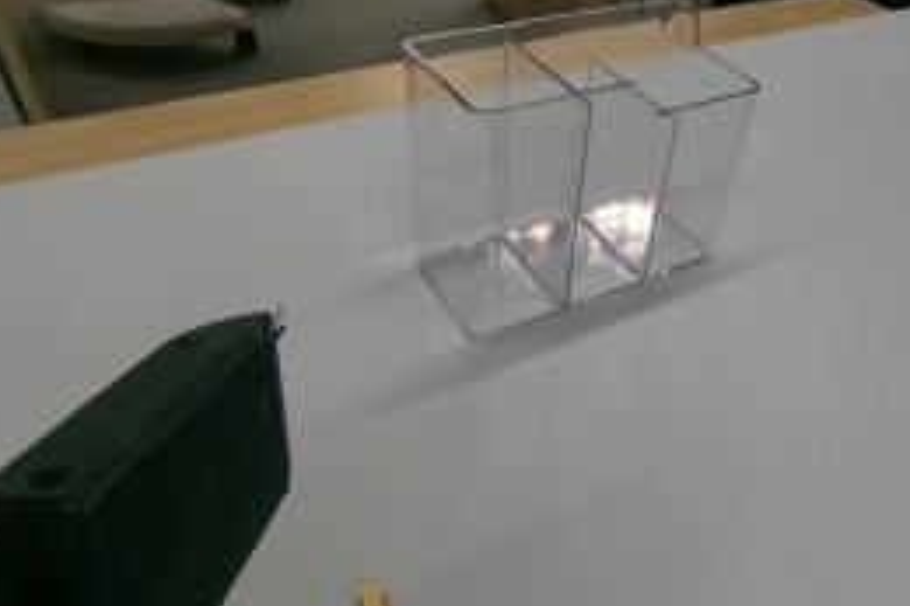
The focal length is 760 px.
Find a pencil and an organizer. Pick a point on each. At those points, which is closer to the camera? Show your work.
Pencil: pixel (372, 590), depth ≈ 22.0 cm
Organizer: pixel (579, 113), depth ≈ 25.6 cm
Comparison: 22.0 < 25.6
Answer: pencil
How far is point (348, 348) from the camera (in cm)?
29.4
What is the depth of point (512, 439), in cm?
26.7
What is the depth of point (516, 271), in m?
0.288
